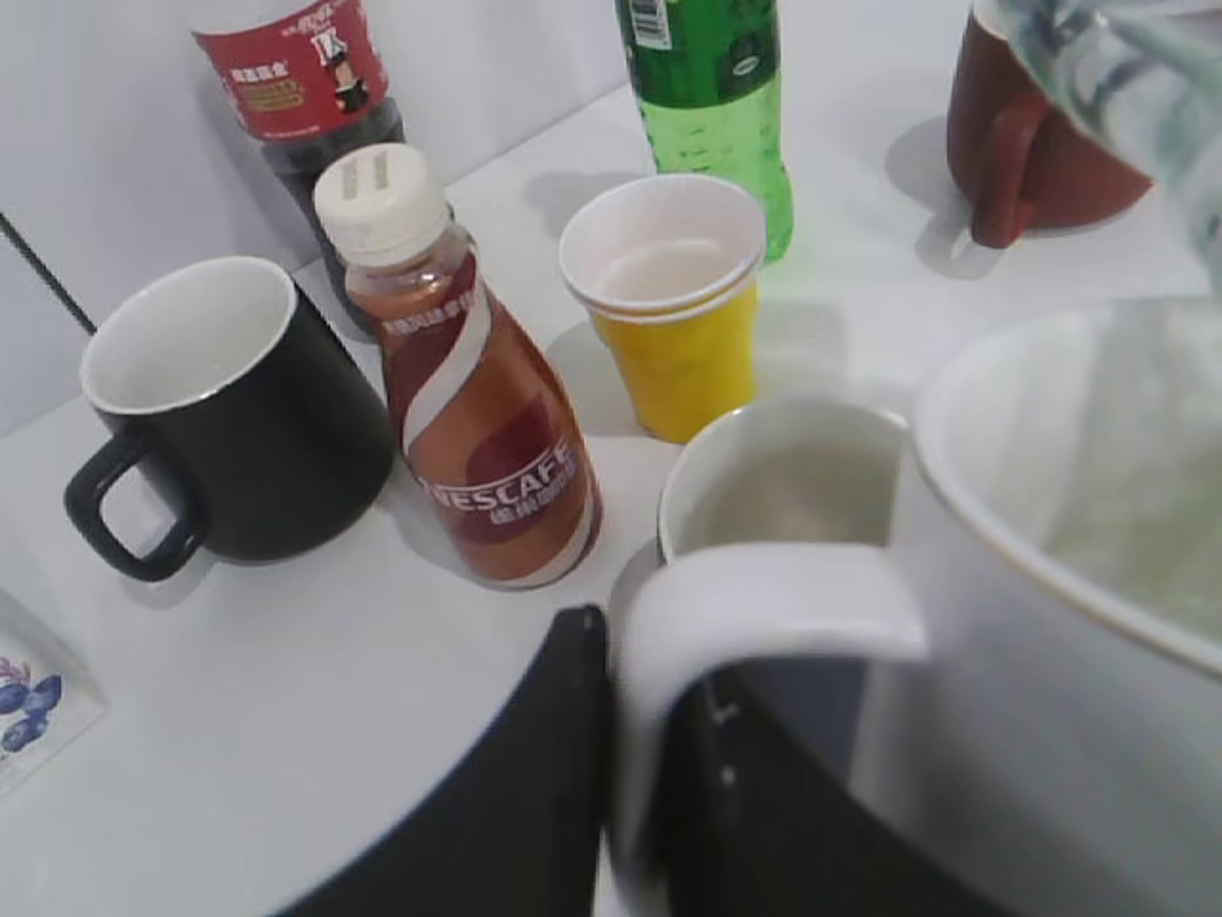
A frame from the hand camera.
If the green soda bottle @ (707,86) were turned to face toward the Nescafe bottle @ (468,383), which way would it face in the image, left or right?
left
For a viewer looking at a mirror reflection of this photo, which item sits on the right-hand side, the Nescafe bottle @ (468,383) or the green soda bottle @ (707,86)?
the Nescafe bottle
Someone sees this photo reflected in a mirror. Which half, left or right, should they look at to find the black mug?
right
